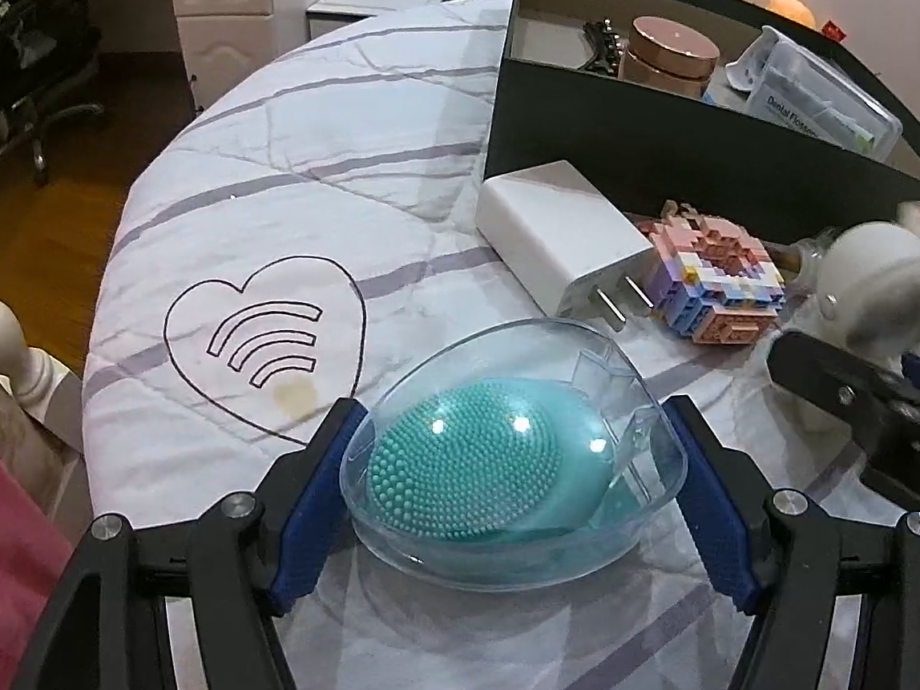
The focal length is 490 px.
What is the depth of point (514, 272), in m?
0.160
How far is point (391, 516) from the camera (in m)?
0.083
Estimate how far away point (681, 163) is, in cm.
17.6
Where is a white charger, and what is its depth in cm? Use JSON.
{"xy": [570, 248], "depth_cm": 14.8}
